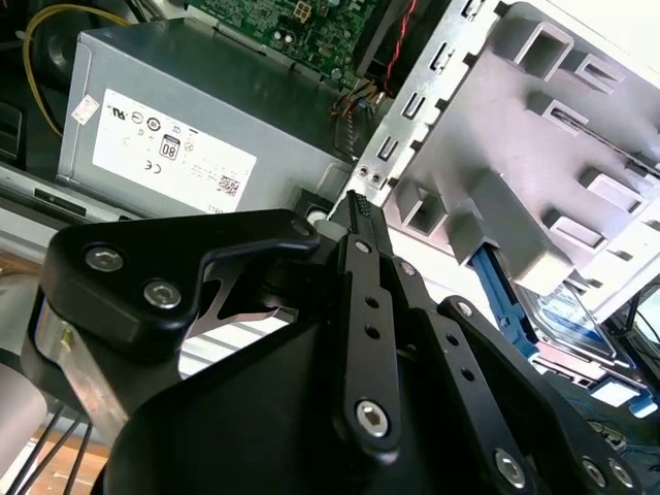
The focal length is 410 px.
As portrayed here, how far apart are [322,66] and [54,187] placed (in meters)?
0.203

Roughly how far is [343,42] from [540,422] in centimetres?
29.0

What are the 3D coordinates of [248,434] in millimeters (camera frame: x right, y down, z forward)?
(-12, 28, 60)

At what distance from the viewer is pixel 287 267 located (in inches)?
4.29

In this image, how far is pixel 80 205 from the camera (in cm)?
21.5

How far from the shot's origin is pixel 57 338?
7.7 cm

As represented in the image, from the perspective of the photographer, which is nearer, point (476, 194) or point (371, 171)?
point (371, 171)

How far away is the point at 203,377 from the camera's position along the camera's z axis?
6.6cm

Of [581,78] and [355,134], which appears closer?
[355,134]

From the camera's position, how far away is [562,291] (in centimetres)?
35.3

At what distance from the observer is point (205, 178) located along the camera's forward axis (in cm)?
21.5

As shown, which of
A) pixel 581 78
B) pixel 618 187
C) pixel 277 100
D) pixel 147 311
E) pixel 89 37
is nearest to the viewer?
pixel 147 311

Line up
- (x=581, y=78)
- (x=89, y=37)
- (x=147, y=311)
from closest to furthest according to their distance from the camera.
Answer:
(x=147, y=311) < (x=89, y=37) < (x=581, y=78)

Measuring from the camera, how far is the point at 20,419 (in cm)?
39.4

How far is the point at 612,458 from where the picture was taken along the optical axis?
0.080 m

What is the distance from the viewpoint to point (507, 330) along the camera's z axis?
0.949 feet

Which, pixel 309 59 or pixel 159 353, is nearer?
pixel 159 353

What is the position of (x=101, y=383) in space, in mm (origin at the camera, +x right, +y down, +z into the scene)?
(-38, 23, 67)

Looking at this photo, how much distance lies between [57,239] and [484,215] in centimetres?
32.2

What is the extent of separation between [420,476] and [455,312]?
0.182ft

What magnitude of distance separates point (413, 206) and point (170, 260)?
0.930ft

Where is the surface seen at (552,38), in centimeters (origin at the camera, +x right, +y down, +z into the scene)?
(15.6, -14.4, 28.1)
